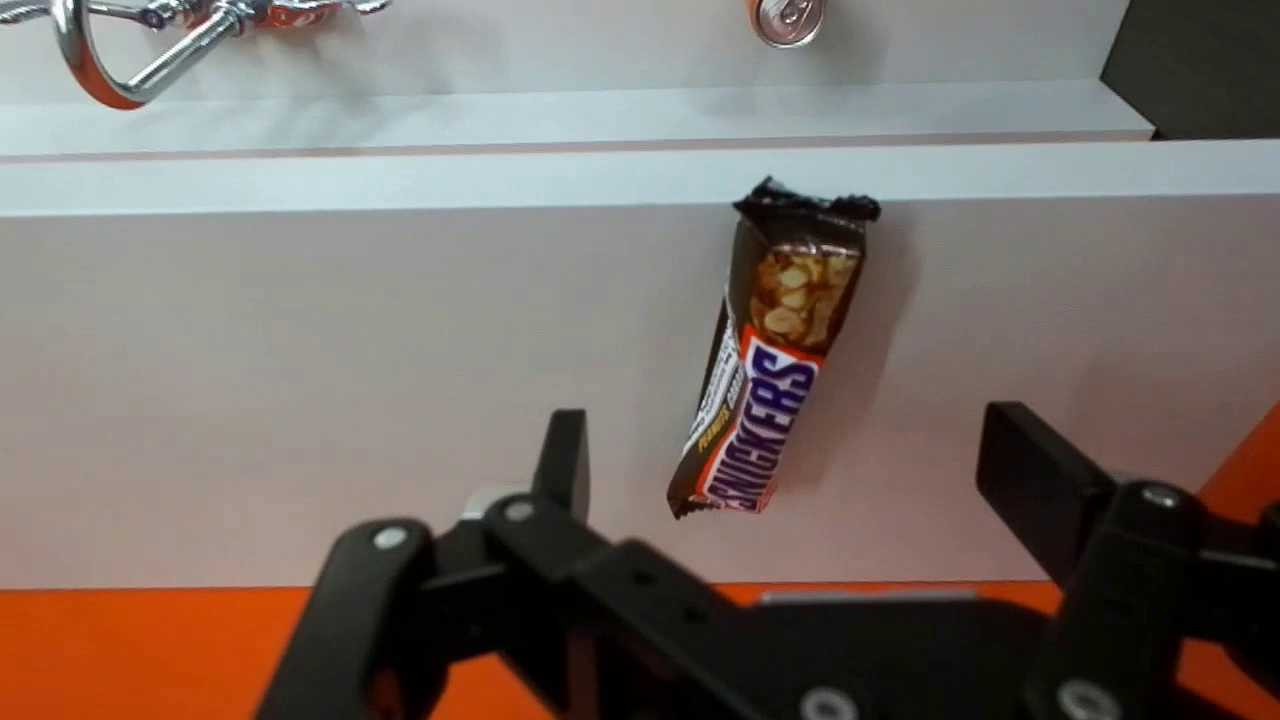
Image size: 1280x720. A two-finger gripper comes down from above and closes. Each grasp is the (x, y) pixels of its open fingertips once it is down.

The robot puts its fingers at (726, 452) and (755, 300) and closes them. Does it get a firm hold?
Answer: No

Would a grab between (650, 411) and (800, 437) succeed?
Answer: Yes

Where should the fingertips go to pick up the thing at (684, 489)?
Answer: [[669, 350], [826, 371]]

